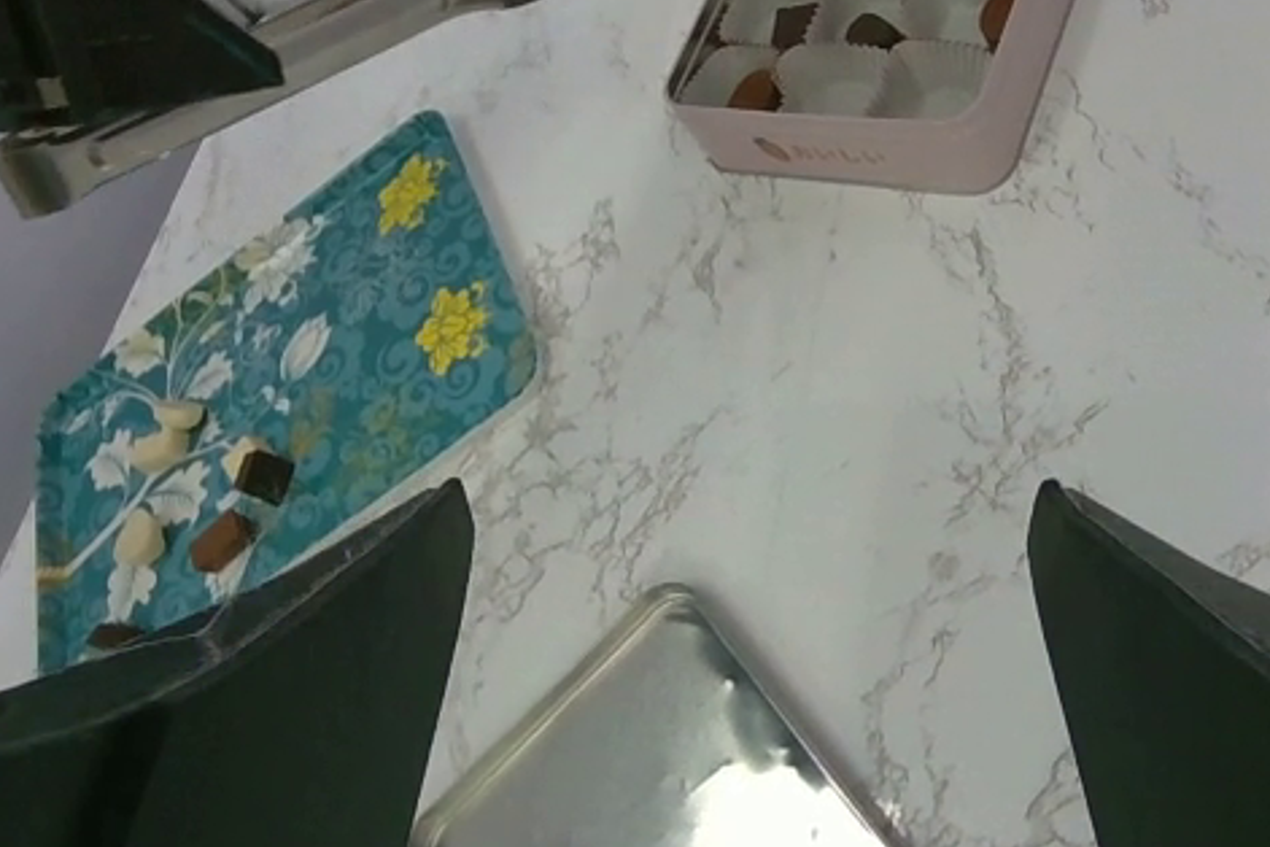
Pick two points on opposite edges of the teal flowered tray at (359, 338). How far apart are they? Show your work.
Actual size ≈ 37.6 cm
Edges: (39, 576), (492, 236)
Size in the image = sqrt((492 - 39)^2 + (576 - 236)^2) = 566 px
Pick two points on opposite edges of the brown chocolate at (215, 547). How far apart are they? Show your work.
Actual size ≈ 4.1 cm
Edges: (194, 567), (248, 518)
Size in the image = sqrt((248 - 194)^2 + (567 - 518)^2) = 73 px
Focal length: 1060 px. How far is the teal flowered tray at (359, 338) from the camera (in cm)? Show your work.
Depth = focal length * actual size / size in the image = 1060 * 37.6 / 566 = 70.4 cm
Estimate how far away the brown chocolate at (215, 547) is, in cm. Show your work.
Depth = focal length * actual size / size in the image = 1060 * 4.1 / 73 = 59.5 cm
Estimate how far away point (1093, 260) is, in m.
0.47
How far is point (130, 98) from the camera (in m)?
0.36
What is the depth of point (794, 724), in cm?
43.5
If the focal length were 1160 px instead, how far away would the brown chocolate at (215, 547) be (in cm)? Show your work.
Depth = focal length * actual size / size in the image = 1160 * 4.1 / 73 = 65.2 cm
